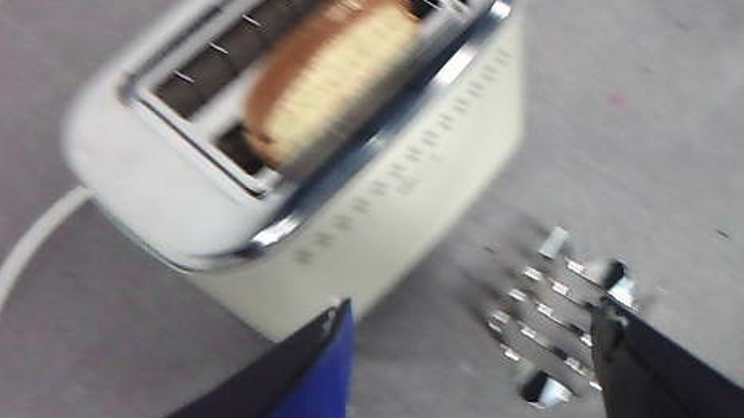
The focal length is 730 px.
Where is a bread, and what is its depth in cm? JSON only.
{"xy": [349, 45], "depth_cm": 36.7}
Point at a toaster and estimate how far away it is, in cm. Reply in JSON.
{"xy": [317, 232], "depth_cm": 37.4}
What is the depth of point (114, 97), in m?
0.398
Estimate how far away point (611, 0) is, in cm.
62.3
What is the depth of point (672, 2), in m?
0.616
